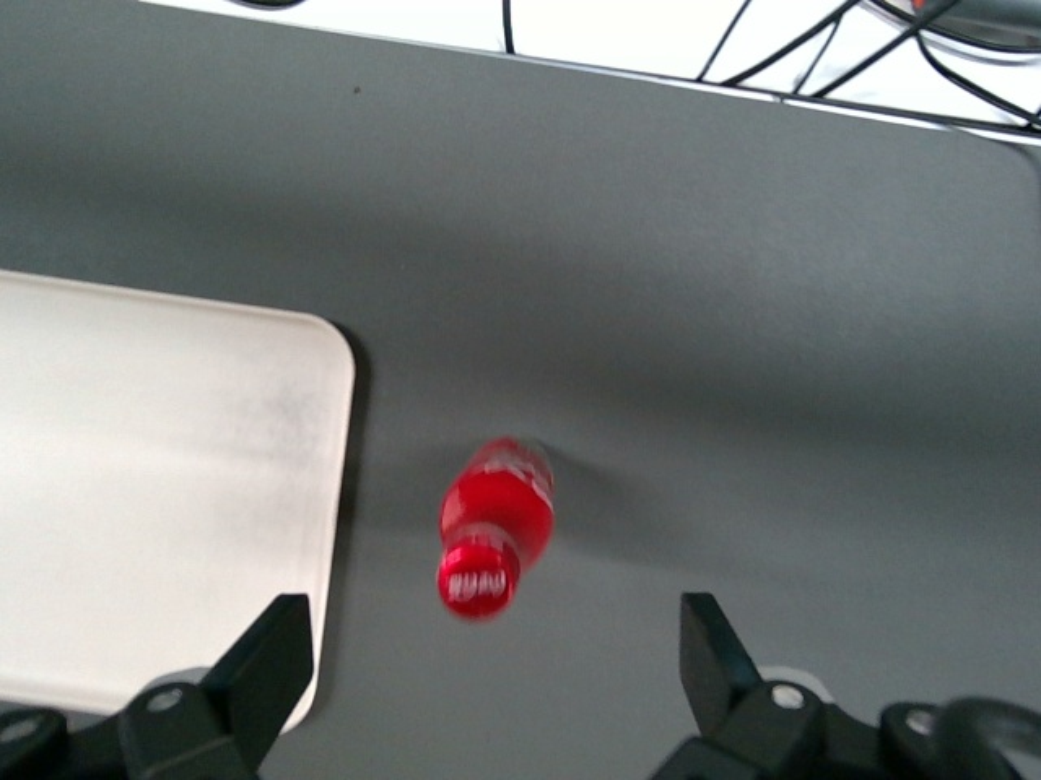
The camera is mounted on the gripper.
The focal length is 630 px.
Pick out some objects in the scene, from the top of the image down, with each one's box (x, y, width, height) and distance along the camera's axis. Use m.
- white tray: [0, 271, 355, 457]; 0.395 m
- red bottle: [438, 437, 115, 182]; 0.244 m

